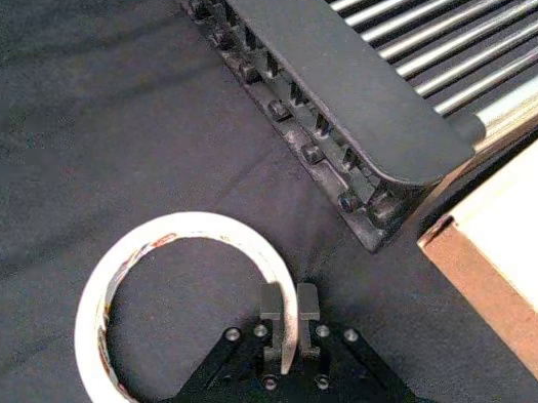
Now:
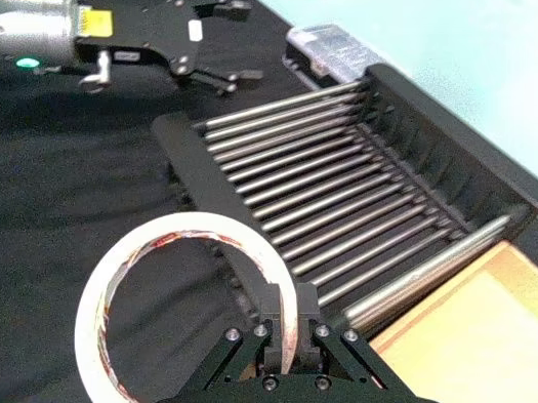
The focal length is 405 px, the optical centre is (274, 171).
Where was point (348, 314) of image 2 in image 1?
[484, 119]
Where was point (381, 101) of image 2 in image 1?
out of view
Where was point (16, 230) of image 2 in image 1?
out of view
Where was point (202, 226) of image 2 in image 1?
moved
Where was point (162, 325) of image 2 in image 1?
[185, 176]
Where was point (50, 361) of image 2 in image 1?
[40, 229]
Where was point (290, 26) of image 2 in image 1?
out of view
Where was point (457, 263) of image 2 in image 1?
out of view
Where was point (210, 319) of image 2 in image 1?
[251, 164]
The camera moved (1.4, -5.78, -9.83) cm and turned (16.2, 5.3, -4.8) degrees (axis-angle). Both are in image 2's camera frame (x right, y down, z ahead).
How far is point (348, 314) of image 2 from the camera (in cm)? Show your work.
Same point in image 1: (484, 119)
Lens distortion: small
With the camera's turn undone = (484, 119) rotated by (-16.2, -5.3, 4.8) degrees = (439, 250)
Disparity in x = 439 - 348 = 91 px
Pixels from centre = 439 - 274 = 165 px
Depth = (focal length × move right - pixels from centre × move ahead) / disparity = (405 × 1.4 - 165 × (-9.83)) / 91 = (567 - (-1621.95)) / 91 = 2188.95 / 91 = 24.1 cm
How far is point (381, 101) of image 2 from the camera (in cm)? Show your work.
Same point in image 1: out of view, so can't triangulate
Depth ≈ 44.4 cm
